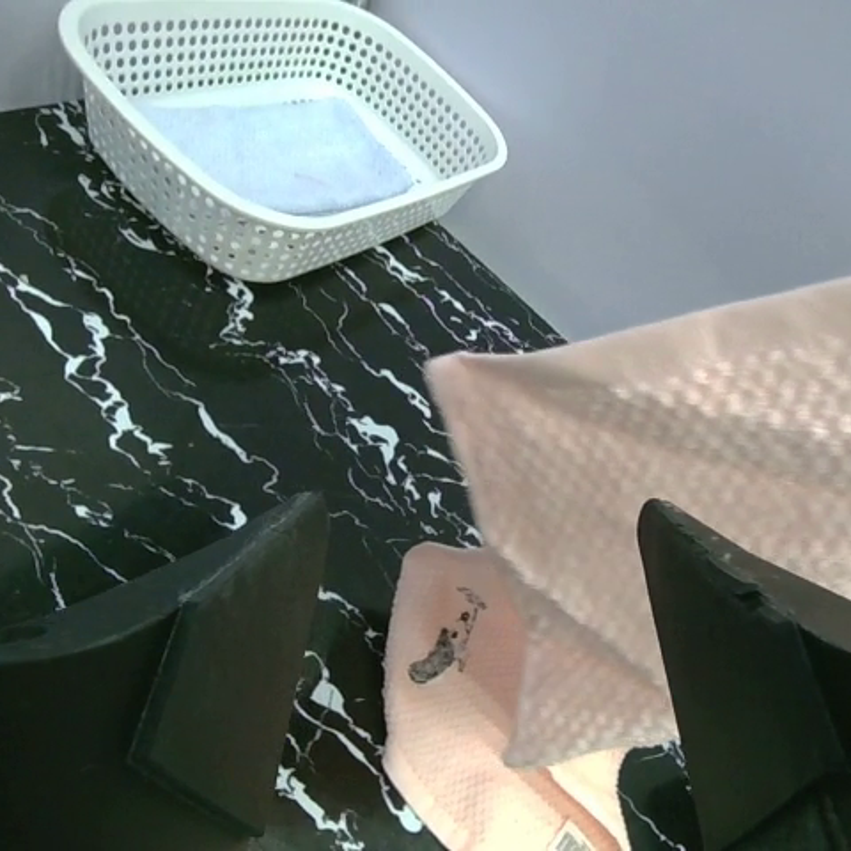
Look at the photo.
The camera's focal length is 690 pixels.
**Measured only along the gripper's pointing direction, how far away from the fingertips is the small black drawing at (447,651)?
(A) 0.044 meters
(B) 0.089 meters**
(B) 0.089 meters

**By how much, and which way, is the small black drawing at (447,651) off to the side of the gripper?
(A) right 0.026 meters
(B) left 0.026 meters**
(B) left 0.026 meters

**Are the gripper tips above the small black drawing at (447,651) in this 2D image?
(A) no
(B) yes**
(B) yes

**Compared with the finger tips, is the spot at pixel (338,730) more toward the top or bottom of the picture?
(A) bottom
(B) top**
(A) bottom

